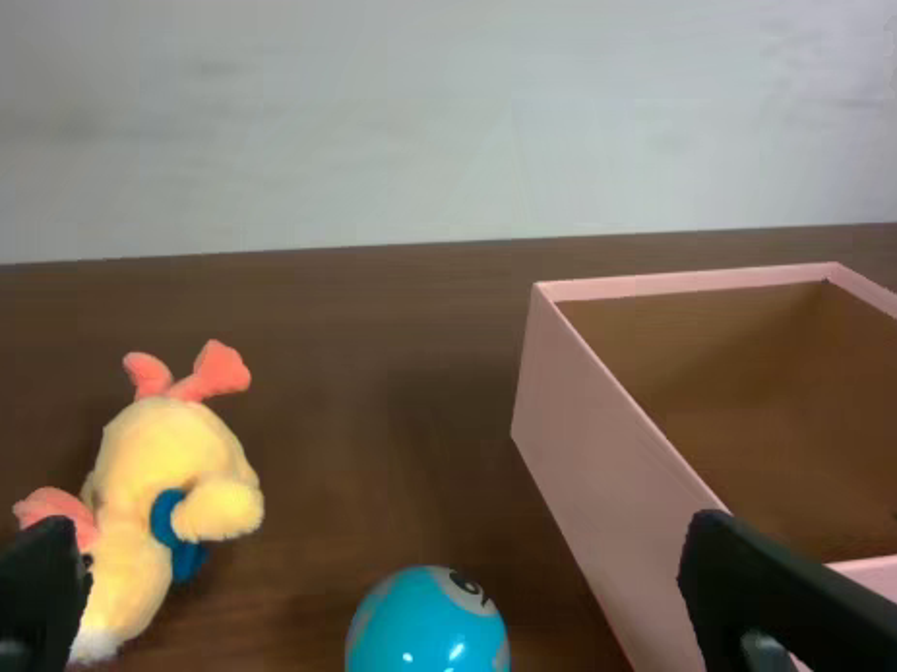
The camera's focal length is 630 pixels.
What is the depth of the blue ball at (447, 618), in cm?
21.9
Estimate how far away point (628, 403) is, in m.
0.248
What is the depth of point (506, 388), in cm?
42.4
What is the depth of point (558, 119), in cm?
60.9
